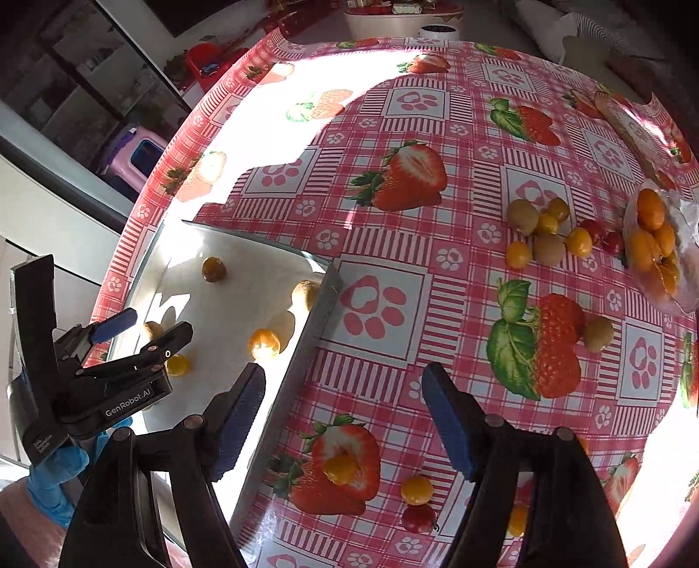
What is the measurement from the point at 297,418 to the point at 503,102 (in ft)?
1.281

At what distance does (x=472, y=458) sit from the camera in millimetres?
62

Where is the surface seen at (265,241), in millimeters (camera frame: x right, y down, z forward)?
(-57, -41, 189)

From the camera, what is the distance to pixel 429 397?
0.101 m

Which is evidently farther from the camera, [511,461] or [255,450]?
[255,450]

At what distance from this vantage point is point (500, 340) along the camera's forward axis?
158 millimetres

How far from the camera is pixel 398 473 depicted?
15.0 cm

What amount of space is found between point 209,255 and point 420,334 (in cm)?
20.5

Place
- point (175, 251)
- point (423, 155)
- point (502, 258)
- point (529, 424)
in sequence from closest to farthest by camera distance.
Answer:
1. point (529, 424)
2. point (502, 258)
3. point (423, 155)
4. point (175, 251)

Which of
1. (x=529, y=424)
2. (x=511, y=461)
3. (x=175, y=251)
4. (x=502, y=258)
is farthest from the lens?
(x=175, y=251)

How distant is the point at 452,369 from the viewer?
0.532 feet

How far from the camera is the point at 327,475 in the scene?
147mm

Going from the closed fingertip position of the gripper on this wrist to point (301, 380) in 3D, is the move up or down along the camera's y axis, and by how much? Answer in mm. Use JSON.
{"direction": "down", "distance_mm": 21}

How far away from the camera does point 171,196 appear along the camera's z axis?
273 millimetres

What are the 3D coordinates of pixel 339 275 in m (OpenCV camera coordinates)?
(-0.002, -0.016, 0.187)

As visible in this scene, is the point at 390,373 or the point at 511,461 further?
the point at 390,373

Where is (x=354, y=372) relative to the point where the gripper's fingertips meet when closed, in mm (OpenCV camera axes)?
(7, 14, 49)

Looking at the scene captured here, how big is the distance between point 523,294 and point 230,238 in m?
0.235

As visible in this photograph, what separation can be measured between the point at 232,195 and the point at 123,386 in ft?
0.731

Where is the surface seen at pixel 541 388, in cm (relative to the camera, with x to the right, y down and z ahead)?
(13.6, 6.2, 14.0)

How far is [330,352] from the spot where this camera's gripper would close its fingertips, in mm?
58

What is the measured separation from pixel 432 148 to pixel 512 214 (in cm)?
10.3

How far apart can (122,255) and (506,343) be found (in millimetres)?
385

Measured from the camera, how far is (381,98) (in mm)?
256

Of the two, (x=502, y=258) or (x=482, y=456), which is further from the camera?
(x=502, y=258)

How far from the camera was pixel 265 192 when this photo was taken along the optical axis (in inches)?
9.82

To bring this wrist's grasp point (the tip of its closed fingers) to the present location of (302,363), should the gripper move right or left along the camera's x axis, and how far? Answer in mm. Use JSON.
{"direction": "left", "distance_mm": 28}
